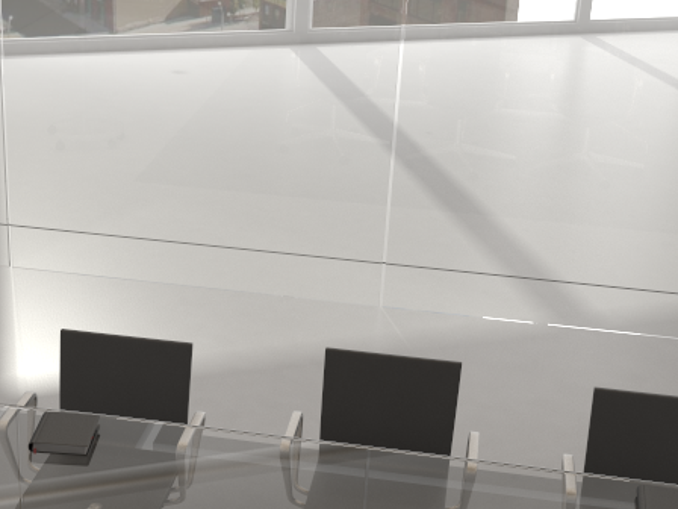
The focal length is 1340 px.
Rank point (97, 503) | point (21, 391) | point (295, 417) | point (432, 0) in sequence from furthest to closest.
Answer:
point (432, 0) > point (21, 391) > point (295, 417) > point (97, 503)

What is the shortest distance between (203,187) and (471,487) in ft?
10.4

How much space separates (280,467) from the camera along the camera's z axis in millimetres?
3592

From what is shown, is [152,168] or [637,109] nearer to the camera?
[637,109]

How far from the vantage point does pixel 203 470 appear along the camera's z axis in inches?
140

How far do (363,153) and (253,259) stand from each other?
0.77 meters

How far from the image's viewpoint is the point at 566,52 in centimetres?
599

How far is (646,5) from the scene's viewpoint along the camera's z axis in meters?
5.88

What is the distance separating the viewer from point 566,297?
20.9ft

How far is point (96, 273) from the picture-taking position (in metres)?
6.67

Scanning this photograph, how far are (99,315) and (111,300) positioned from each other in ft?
0.62

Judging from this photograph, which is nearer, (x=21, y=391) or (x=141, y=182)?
(x=21, y=391)

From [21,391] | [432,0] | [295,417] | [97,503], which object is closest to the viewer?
[97,503]

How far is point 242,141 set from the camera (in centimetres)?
633

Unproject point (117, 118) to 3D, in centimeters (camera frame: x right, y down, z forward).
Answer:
(-105, -64, 637)

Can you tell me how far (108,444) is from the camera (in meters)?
3.65

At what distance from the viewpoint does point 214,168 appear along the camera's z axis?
639 cm

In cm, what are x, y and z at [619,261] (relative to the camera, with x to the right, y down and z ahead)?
(129, 4, 629)

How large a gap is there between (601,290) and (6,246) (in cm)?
292

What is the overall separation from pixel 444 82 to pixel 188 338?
1.62 metres

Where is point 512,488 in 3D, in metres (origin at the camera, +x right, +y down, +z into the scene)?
(0.46, 0.62, 3.56)

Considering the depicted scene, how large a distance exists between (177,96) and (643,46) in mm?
2100

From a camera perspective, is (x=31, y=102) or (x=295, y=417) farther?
(x=31, y=102)
